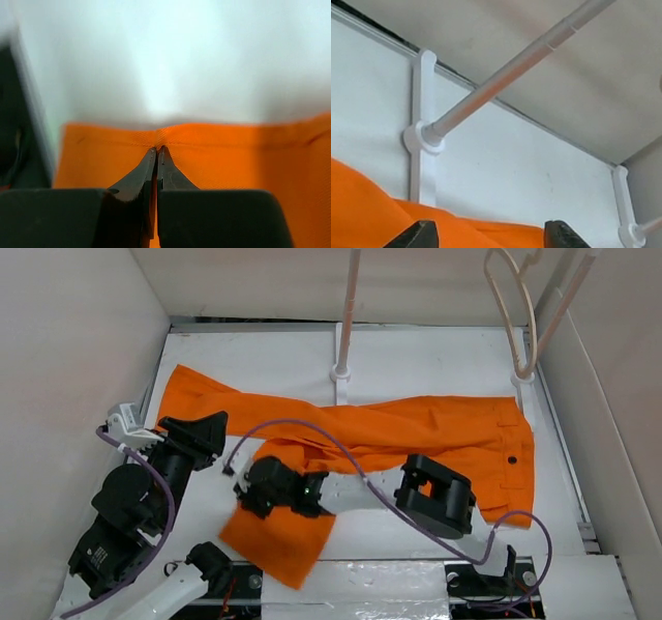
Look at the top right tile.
Estimate the camera's range to point (611, 110).
A) 40.1 inches
B) 11.0 inches
C) 21.0 inches
D) 76.8 inches
A
Estimate the camera's range to point (482, 143).
A) 31.7 inches
B) 50.4 inches
C) 80.3 inches
A
Estimate the camera's range to point (635, 165).
A) 45.4 inches
B) 96.3 inches
C) 66.1 inches
A
Estimate the camera's range to point (593, 144).
A) 43.5 inches
B) 26.0 inches
C) 121.8 inches
D) 72.7 inches
A
